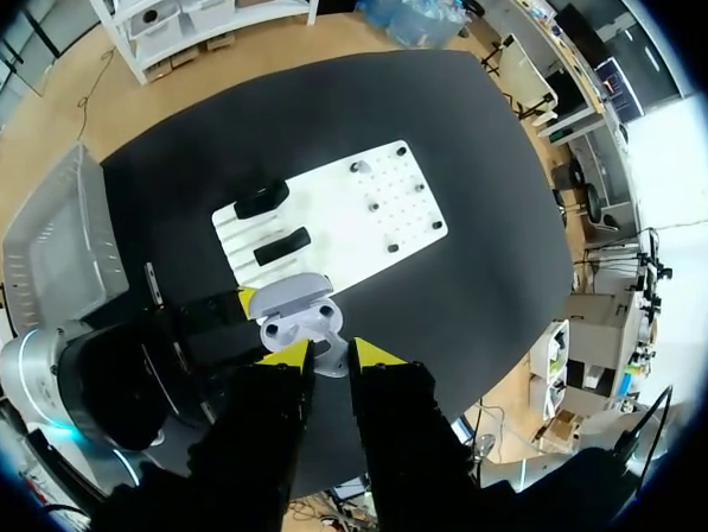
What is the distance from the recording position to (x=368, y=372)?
0.081m

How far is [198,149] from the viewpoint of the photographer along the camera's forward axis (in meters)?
0.272

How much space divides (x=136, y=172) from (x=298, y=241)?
0.278 metres

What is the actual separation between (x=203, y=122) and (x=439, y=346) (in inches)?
19.28

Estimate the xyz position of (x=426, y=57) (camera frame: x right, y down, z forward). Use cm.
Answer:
(15.7, -42.4, 36.8)

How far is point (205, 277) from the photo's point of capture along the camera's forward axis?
278 mm

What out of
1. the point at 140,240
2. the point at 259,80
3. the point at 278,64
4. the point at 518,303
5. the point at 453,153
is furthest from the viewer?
the point at 278,64

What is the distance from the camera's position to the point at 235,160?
0.941 ft

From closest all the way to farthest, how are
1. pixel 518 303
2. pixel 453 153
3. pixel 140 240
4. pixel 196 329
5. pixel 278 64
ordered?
1. pixel 196 329
2. pixel 140 240
3. pixel 453 153
4. pixel 518 303
5. pixel 278 64

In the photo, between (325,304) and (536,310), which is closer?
(325,304)

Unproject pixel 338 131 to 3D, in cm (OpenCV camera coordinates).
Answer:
(-2.1, -19.2, 32.2)

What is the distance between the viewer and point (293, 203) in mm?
301

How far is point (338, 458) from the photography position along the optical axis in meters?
0.320

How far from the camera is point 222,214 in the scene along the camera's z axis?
0.278 m

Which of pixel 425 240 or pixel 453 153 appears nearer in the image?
pixel 425 240

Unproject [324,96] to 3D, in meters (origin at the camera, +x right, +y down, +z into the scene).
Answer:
(-0.043, -0.256, 0.317)

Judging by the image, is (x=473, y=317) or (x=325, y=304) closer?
(x=325, y=304)

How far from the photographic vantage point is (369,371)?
3.21 inches

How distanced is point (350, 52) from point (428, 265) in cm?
149.1

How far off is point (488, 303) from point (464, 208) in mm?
166

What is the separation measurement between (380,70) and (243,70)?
1153mm

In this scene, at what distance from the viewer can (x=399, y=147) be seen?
0.340 metres

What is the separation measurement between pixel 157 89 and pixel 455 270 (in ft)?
5.584
